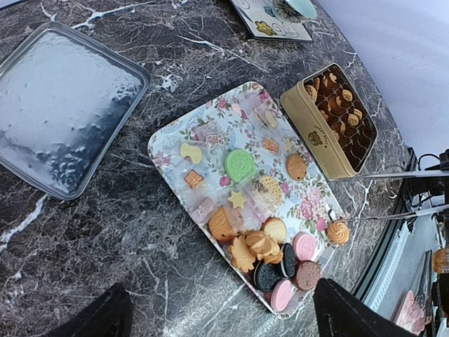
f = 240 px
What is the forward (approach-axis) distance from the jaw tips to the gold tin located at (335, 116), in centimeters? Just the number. 33.3
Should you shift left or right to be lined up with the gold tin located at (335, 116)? right
